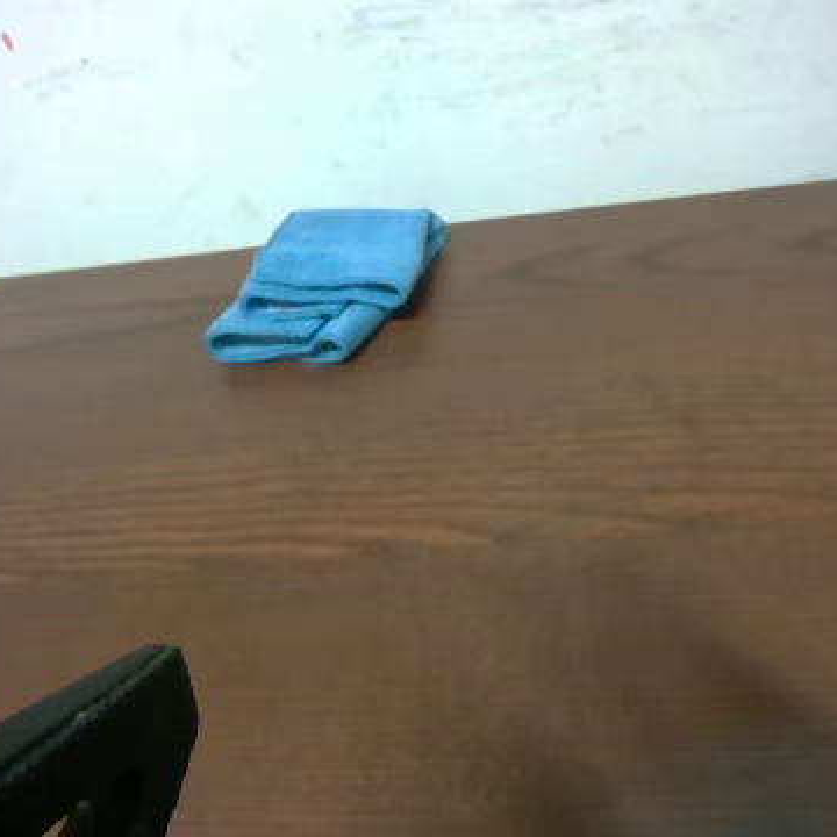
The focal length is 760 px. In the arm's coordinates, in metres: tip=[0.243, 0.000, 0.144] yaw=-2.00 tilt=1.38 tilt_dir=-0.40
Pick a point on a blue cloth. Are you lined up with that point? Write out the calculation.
Blue cloth: at (342, 263)
Going straight down, the gripper lands: below the image
Error right in the image ≈ -0.138 m
Error up in the image ≈ 0.392 m
Image right, in the arm's axes = (cos(yaw), sin(yaw)) = (cos(-2.00), sin(-2.00)) = (-0.416, -0.909)
Image up, in the arm's axes = (-sin(yaw), cos(yaw)) = (0.909, -0.416)
Move = error right × image right + error up × image up = -0.138 × (-0.416, -0.909) + 0.392 × (0.909, -0.416) = (0.414, -0.038) m
Goal = tip + move = (0.243, 0.000) + (0.414, -0.038) = (0.657, -0.038) m
Distance to move = √(0.414² + (-0.038)²) = 0.416 m
Lined up (within 0.02 m)? 0.416 ≥ 0.02, so no
